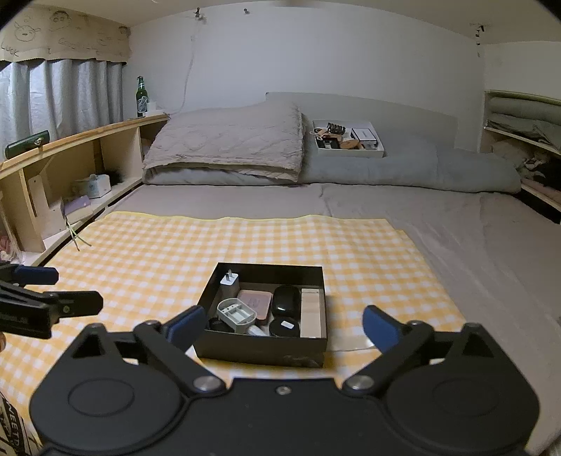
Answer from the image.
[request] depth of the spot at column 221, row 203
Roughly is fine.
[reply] 36 inches
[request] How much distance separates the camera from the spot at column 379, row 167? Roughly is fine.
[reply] 44 inches
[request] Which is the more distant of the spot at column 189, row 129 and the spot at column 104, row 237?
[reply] the spot at column 189, row 129
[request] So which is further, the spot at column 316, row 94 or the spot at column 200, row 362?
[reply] the spot at column 316, row 94
